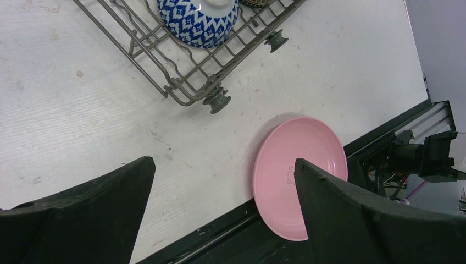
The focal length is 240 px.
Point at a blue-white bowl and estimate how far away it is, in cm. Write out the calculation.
Position in the image: (199, 20)
Opposite edges: (166, 24), (233, 24)
Size in pixels = 233 - 166 = 67 px
Real size: about 9.0 cm
Distance = focal length * real size / size in pixels = 240 * 9.0 / 67 = 32.2 cm
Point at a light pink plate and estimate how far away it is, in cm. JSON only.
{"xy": [303, 138], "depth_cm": 41.4}
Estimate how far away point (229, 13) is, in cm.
31.1
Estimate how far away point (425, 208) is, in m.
0.587
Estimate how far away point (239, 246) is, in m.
0.359
